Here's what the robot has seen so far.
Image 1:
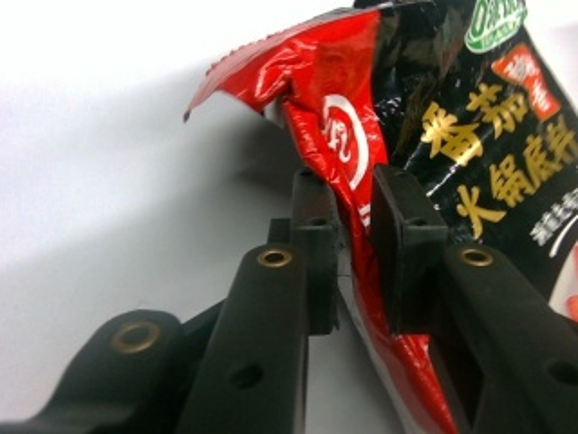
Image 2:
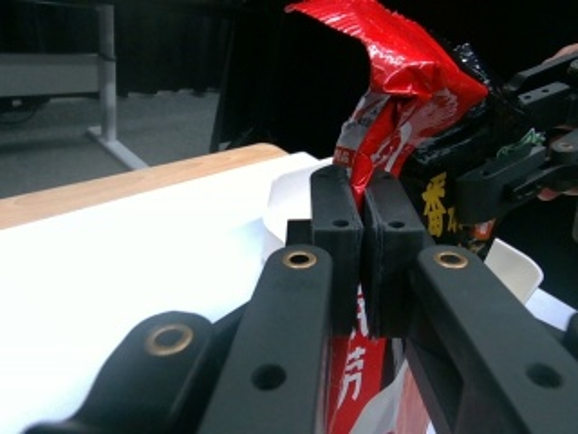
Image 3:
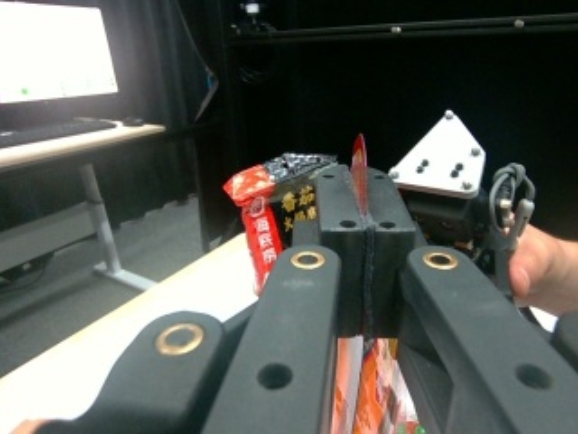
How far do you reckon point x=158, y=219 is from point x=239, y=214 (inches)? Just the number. 42
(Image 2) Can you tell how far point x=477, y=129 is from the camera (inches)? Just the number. 6
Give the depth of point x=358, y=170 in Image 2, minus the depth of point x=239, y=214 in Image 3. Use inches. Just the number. -65
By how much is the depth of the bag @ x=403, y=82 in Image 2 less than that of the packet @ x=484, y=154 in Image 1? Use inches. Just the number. 1
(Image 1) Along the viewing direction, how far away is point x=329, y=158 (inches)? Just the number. 4
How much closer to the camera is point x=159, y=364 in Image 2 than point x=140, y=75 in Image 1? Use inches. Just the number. 3
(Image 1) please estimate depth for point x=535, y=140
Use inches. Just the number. 5
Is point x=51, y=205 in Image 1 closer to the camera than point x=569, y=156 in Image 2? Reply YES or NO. YES
